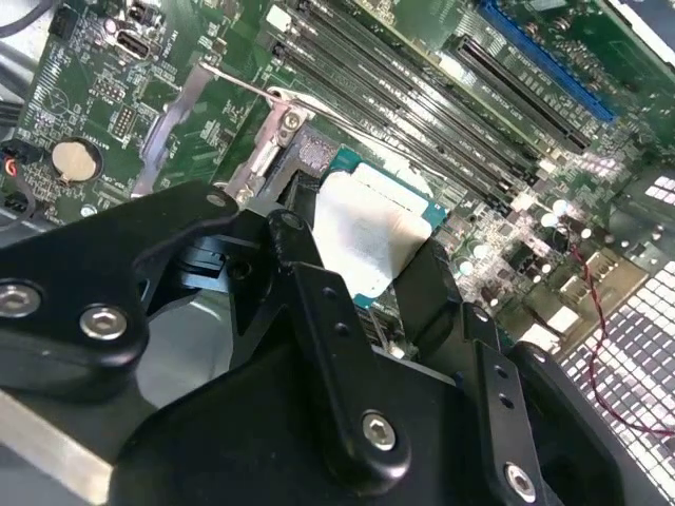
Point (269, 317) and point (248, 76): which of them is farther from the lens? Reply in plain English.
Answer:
Of the two, point (269, 317) and point (248, 76), the farther is point (248, 76).
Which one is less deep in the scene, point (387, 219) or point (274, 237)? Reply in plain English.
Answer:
In the depth comparison of point (387, 219) and point (274, 237), the closer one is point (274, 237).
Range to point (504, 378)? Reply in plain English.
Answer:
Along the camera's viewing axis, point (504, 378) is 94 mm out.
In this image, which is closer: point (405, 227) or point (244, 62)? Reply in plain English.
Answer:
Looking at point (405, 227) and point (244, 62), the camera sits closer to point (405, 227).
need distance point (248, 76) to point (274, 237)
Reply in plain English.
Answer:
The straight-line distance between point (248, 76) and point (274, 237) is 124 mm.
